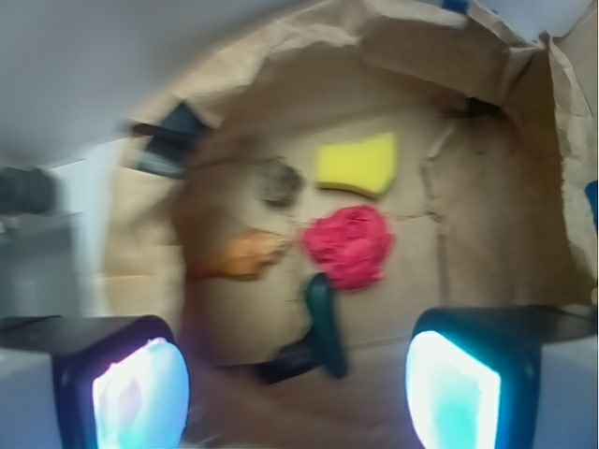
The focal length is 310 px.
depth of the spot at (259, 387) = 21.6 cm.
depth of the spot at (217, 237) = 22.6 cm.
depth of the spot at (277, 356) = 21.3 cm.
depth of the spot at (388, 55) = 16.8 cm.
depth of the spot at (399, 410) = 21.1 cm.
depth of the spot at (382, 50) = 16.6 cm.
